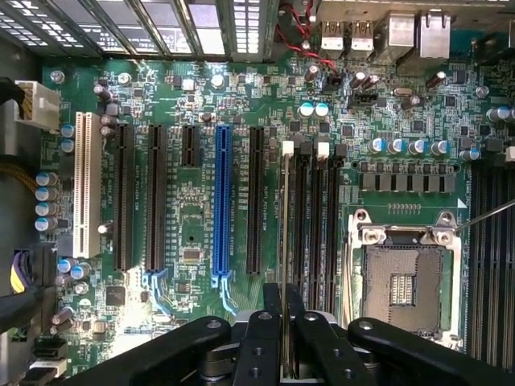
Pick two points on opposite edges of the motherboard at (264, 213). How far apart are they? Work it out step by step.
Real size: about 26.7 cm
Edges: (45, 217), (469, 211)
Size in pixels = sqrt((469 - 45)^2 + (217 - 211)^2) = 424 px
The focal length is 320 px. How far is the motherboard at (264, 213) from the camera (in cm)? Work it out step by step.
Distance = focal length * real size / size in pixels = 320 * 26.7 / 424 = 20.2 cm
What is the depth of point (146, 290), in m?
0.200
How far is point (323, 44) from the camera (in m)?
0.185
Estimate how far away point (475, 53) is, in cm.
20.1
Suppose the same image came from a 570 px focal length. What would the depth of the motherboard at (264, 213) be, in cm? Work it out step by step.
Distance = focal length * real size / size in pixels = 570 * 26.7 / 424 = 35.9 cm
